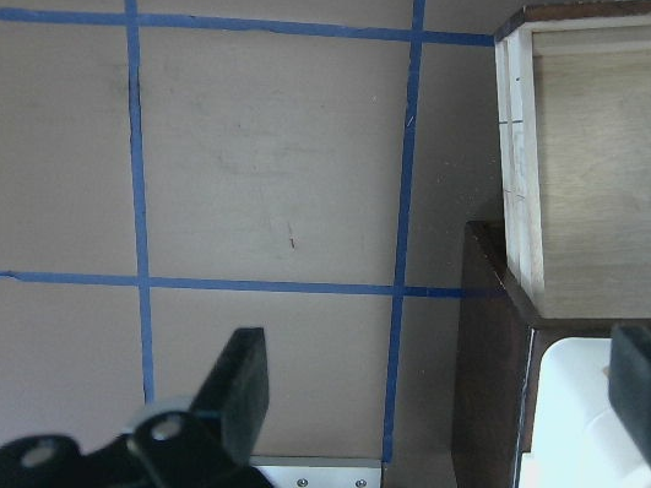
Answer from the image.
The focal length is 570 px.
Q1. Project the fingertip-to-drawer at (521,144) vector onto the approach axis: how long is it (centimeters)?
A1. I'd say 21.2cm.

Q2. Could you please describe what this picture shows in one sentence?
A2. A black gripper is seen above a flat surface marked with a grid of blue tape, with an open wooden box-like piece in pale and dark brown wood and a white object on the right.

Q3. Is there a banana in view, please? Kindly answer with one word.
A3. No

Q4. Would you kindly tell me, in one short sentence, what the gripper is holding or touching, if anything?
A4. The gripper does not appear to be holding anything.

